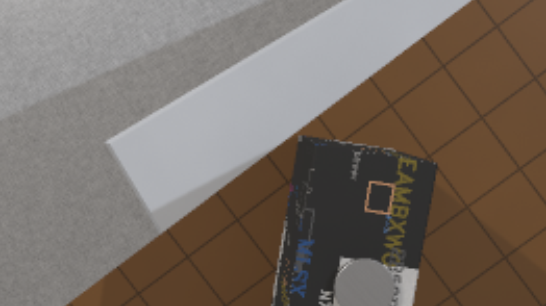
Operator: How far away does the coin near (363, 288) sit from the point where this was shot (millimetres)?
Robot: 197 mm
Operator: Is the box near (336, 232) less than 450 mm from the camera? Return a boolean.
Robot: true
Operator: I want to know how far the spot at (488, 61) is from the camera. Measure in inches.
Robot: 10.1 in
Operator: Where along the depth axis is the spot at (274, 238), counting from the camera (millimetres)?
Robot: 258 mm
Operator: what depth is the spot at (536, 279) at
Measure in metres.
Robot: 0.265 m
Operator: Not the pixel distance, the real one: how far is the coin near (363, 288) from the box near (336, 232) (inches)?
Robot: 0.8 in
